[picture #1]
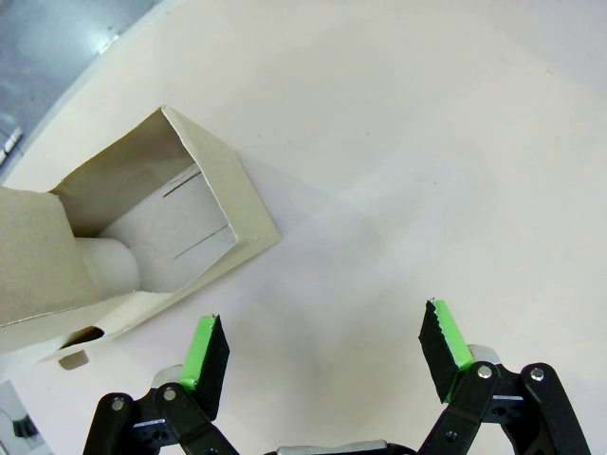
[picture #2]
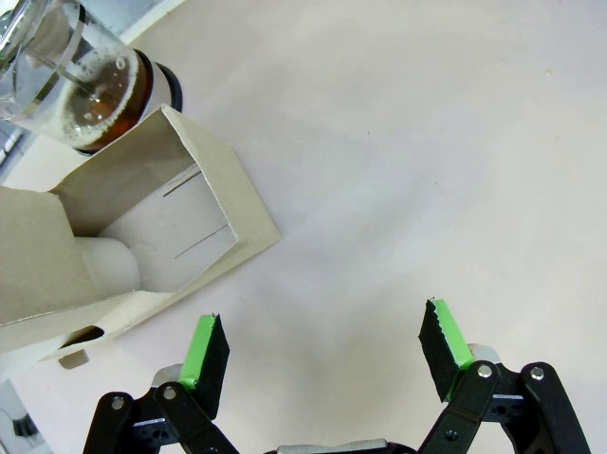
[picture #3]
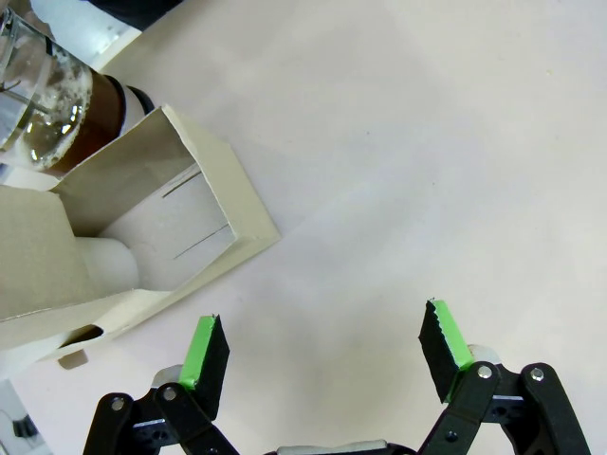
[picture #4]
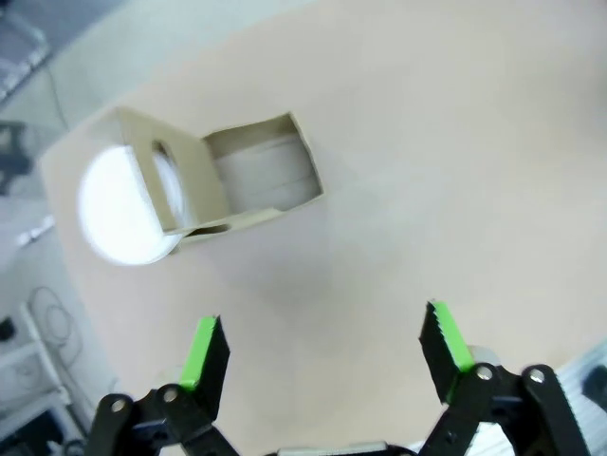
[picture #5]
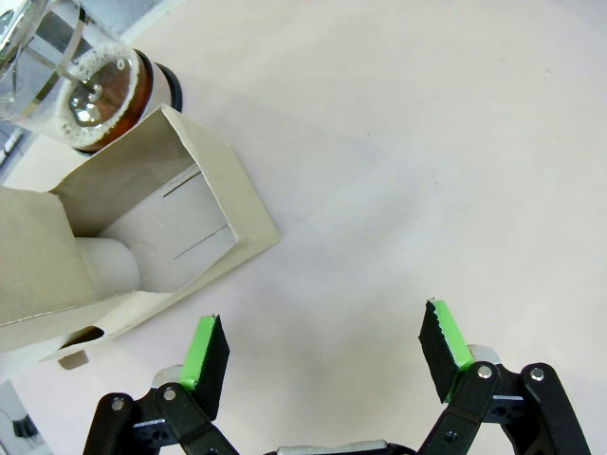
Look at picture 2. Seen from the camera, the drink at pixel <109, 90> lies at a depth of 17.1 cm.
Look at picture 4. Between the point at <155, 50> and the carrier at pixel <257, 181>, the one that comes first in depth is the carrier at pixel <257, 181>.
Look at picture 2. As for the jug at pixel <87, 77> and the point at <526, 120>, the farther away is the point at <526, 120>.
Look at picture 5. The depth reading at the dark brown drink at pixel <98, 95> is 16.7 cm.
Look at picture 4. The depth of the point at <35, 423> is 112.5 cm.
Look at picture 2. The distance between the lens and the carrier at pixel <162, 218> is 25.5 cm.
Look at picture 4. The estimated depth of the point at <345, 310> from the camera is 39.6 cm.
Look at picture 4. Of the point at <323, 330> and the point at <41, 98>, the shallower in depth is the point at <323, 330>.
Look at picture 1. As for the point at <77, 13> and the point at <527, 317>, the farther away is the point at <77, 13>.
